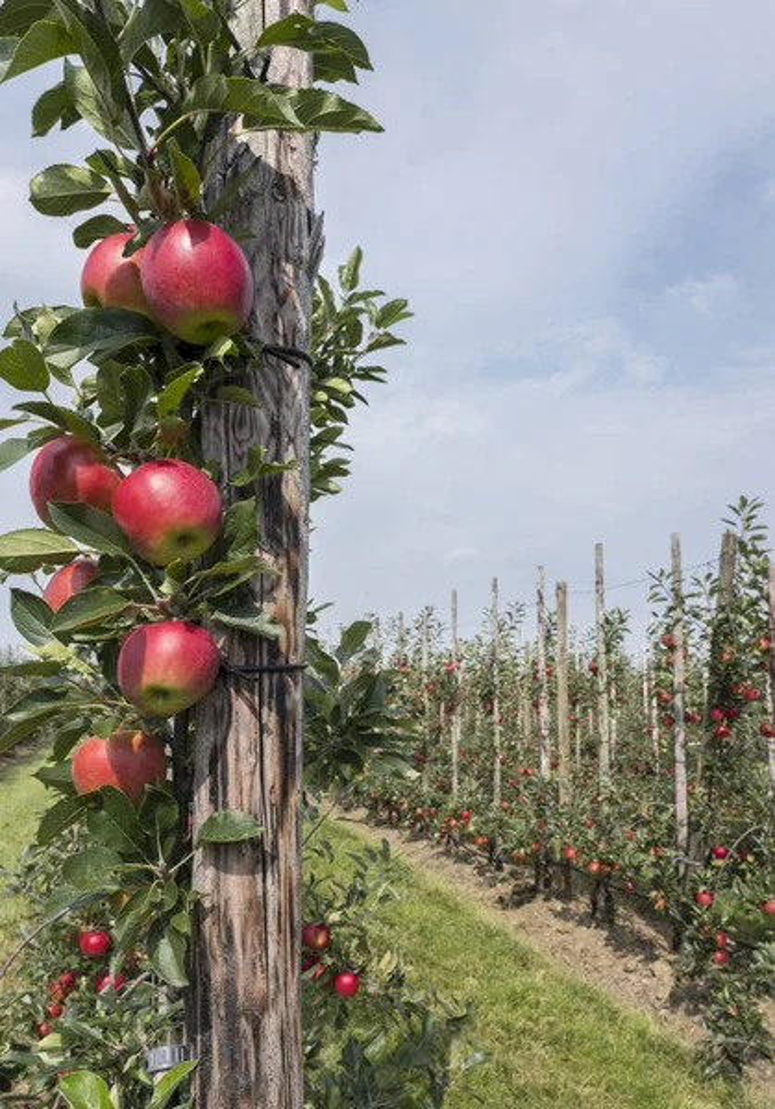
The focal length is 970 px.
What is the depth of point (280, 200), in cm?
72.4
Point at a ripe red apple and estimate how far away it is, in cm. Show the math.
Location: (196, 281)
Opposite edges: (167, 224), (224, 333)
Size in the image = √((224 - 167)² + (333 - 224)²) = 123 px
Physical size ≈ 7.9 cm
Depth = focal length × physical size / size in the image = 970 × 7.9 / 123 = 62.3 cm
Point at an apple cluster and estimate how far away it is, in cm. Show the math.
Location: (152, 492)
Opposite edges: (130, 797), (169, 226)
Size in the image = √((169 - 130)² + (797 - 226)²) = 572 px
Physical size ≈ 37.0 cm
Depth = focal length × physical size / size in the image = 970 × 37.0 / 572 = 62.7 cm
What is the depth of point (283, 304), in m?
0.719
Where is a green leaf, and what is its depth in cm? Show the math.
Location: (278, 106)
Opposite edges: (189, 93), (381, 128)
Size in the image = √((381 - 189)² + (128 - 93)²) = 195 px
Physical size ≈ 12.4 cm
Depth = focal length × physical size / size in the image = 970 × 12.4 / 195 = 61.7 cm
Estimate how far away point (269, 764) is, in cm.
66.2
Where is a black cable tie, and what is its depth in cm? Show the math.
Location: (263, 668)
Opposite edges: (224, 668), (306, 668)
Size in the image = 306 - 224 = 82 px
Physical size ≈ 5.5 cm
Depth = focal length × physical size / size in the image = 970 × 5.5 / 82 = 65.1 cm
